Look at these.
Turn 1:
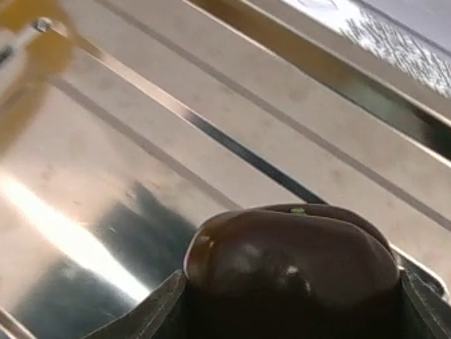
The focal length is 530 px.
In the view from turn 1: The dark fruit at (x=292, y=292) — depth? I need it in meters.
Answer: 0.120 metres
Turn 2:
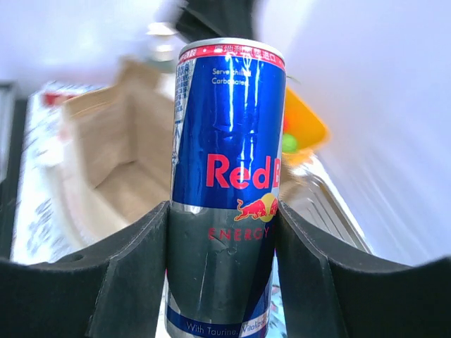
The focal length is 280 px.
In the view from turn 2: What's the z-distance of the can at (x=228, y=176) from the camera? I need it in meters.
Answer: 0.114 metres
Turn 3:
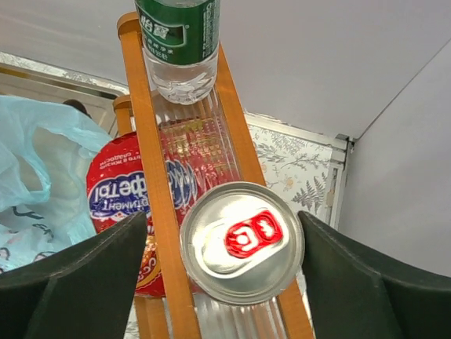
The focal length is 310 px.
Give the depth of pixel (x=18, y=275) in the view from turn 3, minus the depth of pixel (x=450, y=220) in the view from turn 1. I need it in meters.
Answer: -0.119 metres
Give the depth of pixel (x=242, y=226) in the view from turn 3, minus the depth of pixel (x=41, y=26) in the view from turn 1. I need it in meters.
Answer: -0.129 metres
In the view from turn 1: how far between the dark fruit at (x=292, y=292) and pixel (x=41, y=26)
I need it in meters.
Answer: 0.197 metres
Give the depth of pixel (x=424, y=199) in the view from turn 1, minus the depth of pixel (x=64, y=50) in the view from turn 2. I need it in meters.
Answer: -0.424 metres
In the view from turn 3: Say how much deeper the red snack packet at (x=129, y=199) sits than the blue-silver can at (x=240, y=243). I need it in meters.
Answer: 0.208 metres
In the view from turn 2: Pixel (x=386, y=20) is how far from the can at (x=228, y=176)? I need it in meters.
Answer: 0.657 metres
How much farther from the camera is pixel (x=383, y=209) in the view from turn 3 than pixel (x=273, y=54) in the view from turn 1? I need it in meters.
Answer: 0.224 metres
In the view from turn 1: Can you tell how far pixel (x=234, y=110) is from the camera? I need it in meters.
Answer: 0.228 metres
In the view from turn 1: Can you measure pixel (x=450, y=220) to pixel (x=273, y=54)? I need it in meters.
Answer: 0.105 metres
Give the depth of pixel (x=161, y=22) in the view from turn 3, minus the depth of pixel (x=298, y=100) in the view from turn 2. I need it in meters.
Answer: -0.508 metres
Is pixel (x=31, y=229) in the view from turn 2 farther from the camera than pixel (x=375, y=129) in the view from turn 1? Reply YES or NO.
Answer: YES
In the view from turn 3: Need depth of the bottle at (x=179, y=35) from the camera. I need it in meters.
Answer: 0.223 metres
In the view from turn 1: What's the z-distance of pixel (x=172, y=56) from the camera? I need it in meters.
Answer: 0.245 metres
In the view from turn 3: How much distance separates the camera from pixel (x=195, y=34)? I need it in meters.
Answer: 0.226 metres
